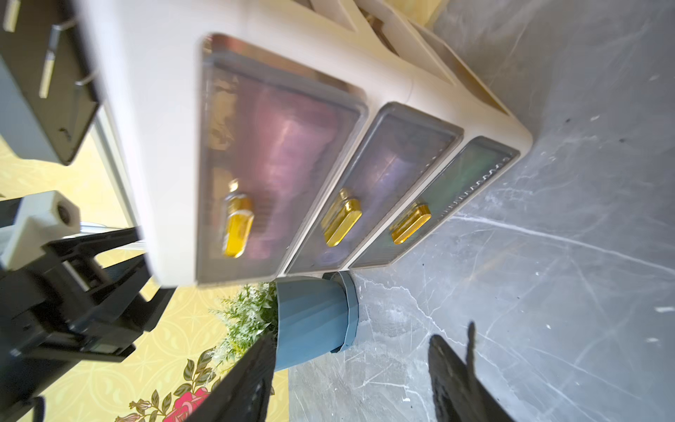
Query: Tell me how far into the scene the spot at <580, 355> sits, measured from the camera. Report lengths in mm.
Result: Roughly 155 millimeters from the viewpoint.
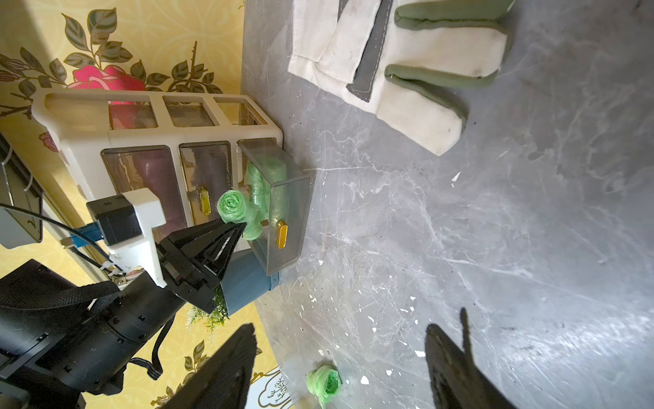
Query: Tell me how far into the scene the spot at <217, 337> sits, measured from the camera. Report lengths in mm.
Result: Roughly 838 millimeters from the viewpoint.
